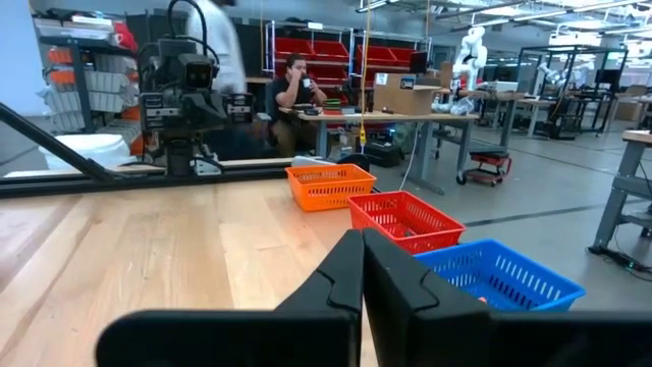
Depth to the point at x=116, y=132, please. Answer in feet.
8.5 ft
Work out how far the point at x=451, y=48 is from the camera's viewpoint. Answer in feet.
16.9 ft
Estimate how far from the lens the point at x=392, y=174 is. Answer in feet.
11.7 ft
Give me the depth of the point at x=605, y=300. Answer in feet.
5.7 ft
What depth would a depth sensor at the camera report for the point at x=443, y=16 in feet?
16.5 ft
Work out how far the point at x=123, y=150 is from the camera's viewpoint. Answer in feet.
7.2 ft
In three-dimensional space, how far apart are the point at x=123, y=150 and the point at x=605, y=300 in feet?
9.9 ft
